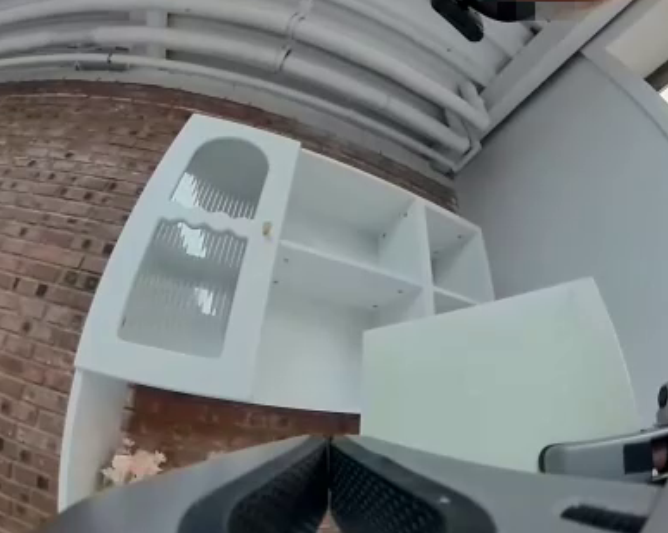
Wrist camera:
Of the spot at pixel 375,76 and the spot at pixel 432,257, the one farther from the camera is the spot at pixel 375,76.
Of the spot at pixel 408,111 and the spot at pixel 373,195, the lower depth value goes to the spot at pixel 373,195.
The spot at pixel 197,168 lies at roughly 559 millimetres from the camera.
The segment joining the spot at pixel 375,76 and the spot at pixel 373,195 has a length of 1077 millimetres.
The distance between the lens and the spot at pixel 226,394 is 369 millimetres.
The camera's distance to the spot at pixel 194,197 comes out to 518 millimetres.
